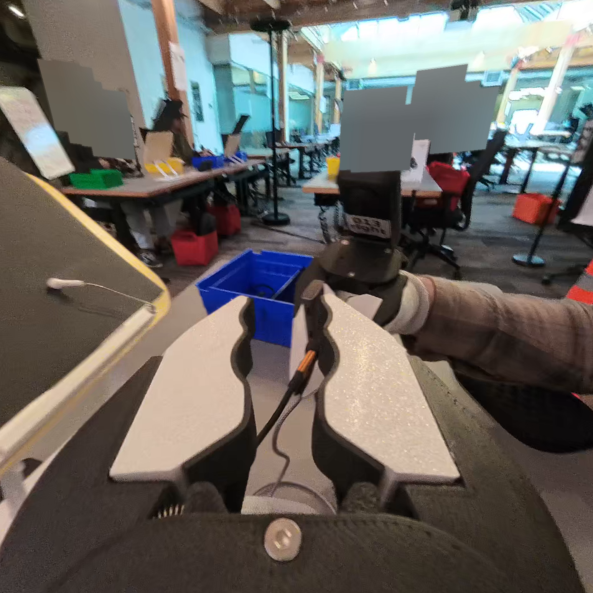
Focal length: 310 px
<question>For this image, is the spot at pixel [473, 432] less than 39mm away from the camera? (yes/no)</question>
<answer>No.</answer>
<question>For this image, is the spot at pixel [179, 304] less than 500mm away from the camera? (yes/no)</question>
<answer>No.</answer>
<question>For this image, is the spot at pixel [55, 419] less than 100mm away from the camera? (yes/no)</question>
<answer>No.</answer>
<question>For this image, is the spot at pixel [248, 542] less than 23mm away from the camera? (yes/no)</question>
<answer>No.</answer>
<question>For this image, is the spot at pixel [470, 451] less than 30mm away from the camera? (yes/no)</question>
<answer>No.</answer>
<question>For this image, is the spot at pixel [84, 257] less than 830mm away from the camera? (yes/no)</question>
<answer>Yes.</answer>
